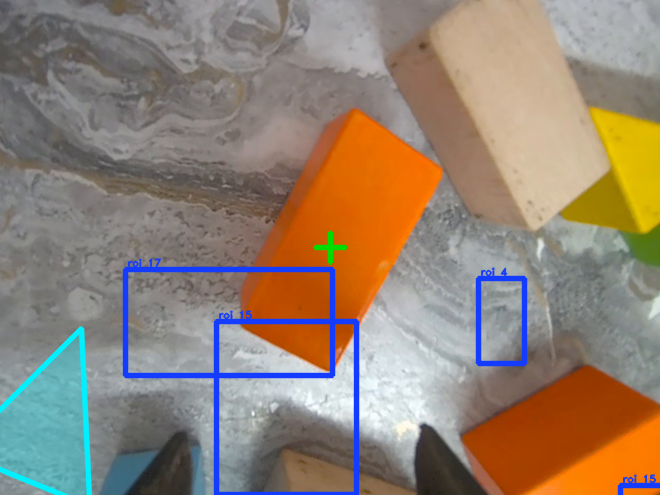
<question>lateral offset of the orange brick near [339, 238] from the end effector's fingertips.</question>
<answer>0.9 cm right</answer>
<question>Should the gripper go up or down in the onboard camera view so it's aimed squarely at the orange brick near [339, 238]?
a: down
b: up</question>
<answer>b</answer>
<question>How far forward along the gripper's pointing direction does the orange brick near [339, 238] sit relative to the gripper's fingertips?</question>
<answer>2.0 cm</answer>
